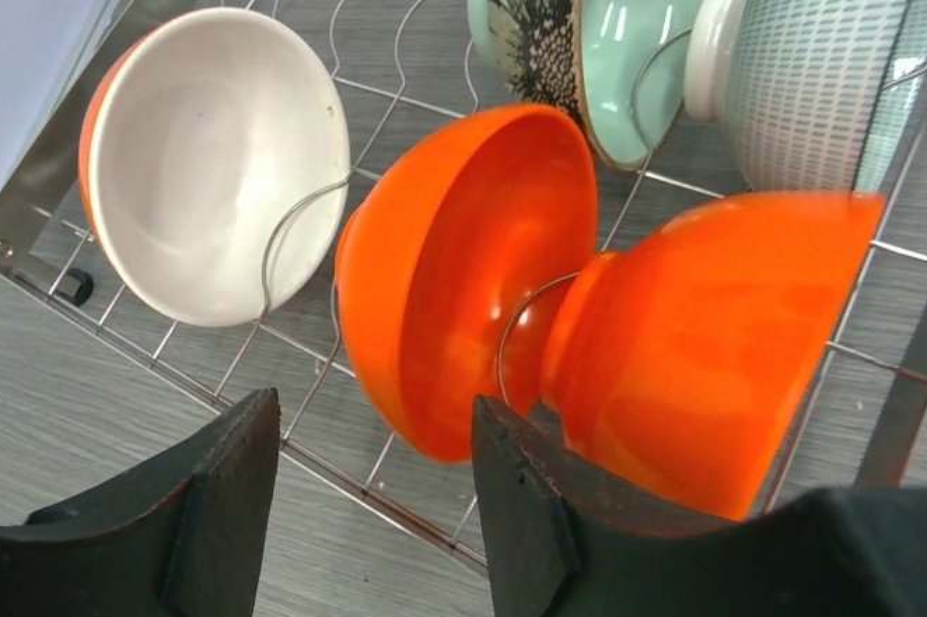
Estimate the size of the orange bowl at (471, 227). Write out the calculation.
Actual size ≈ 9.8 cm
Edge pixels: (372, 400), (551, 106)
Size in the image = sqrt((551 - 372)^2 + (400 - 106)^2) = 344 px
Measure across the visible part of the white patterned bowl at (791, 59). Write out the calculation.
Actual size ≈ 7.0 cm
Edge pixels: (685, 95), (917, 95)
Size in the image = 917 - 685 = 232 px
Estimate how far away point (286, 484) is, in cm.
28.3
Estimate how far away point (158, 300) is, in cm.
22.1
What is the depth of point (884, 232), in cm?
24.8
